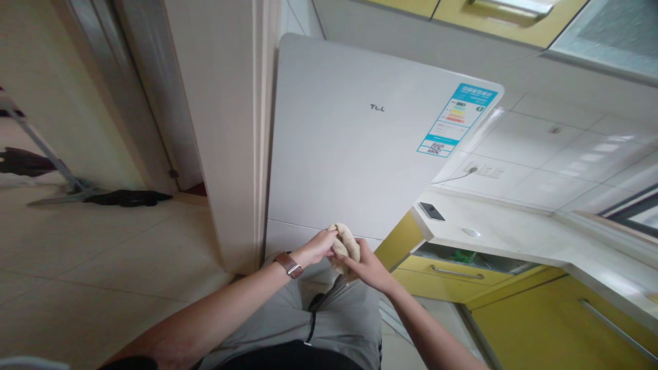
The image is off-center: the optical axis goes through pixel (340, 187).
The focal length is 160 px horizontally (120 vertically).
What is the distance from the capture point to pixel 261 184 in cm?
56.6

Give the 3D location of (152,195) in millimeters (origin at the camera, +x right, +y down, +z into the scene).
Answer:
(-1835, 99, 1557)

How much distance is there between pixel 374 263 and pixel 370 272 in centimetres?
2.6

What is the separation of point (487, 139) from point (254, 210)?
129.7cm

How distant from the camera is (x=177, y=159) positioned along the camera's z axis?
1398 millimetres

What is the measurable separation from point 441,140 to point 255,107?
1.663ft

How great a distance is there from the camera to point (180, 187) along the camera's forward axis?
63.50 inches

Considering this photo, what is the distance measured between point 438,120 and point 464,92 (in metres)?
0.084

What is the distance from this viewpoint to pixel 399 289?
0.294 metres

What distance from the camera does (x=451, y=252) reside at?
87.5 centimetres

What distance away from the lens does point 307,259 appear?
30.9cm

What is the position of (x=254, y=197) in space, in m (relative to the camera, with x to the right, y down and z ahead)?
(-0.318, 0.049, 0.595)

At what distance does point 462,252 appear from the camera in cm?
89.0

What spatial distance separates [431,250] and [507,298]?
0.759m

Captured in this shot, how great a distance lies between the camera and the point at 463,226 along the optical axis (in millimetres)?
743

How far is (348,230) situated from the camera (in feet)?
1.310

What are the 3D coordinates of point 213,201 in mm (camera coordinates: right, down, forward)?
(-488, 69, 617)
